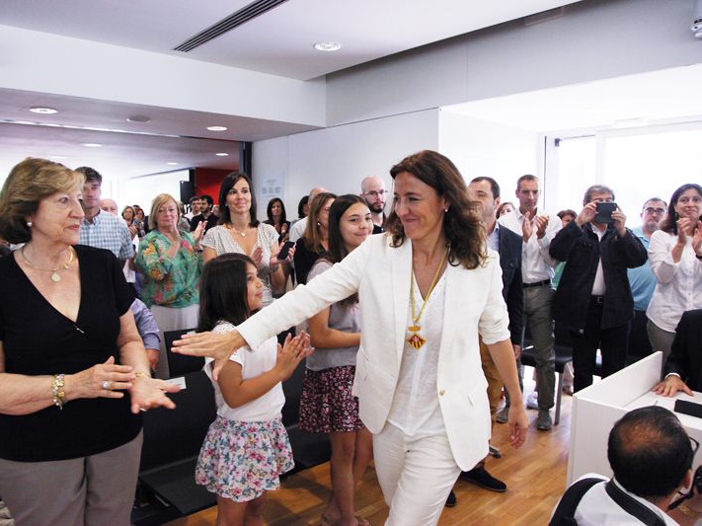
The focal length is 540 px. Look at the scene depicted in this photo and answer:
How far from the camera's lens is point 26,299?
1.54m

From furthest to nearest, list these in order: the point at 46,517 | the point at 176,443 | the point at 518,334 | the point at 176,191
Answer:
1. the point at 176,191
2. the point at 518,334
3. the point at 176,443
4. the point at 46,517

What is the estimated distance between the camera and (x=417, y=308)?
1.79 metres

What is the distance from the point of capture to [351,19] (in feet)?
16.0

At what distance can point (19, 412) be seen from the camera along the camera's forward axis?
4.90 ft

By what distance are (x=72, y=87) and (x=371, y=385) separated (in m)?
4.90

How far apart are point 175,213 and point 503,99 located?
3531 millimetres

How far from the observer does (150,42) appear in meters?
5.43

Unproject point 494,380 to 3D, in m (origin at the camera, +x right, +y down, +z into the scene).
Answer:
(0.95, 0.78, 3.59)

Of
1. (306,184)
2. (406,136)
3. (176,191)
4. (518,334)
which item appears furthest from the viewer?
(176,191)

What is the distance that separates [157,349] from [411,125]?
14.9ft

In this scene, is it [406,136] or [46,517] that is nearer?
[46,517]

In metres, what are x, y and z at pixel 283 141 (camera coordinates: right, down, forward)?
(-1.02, -1.84, 8.09)

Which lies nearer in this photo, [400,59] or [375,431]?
[375,431]

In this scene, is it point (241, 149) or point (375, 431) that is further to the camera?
point (241, 149)

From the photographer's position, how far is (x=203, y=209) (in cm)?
767

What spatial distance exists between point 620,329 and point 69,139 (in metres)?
7.85

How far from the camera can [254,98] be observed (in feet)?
21.8

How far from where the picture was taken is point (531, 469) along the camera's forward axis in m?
3.58

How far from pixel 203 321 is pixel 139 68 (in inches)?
180

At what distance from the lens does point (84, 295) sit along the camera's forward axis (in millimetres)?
1660

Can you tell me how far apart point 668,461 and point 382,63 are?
5883mm

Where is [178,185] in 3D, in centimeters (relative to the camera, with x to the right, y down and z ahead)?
(-428, -193, 1316)
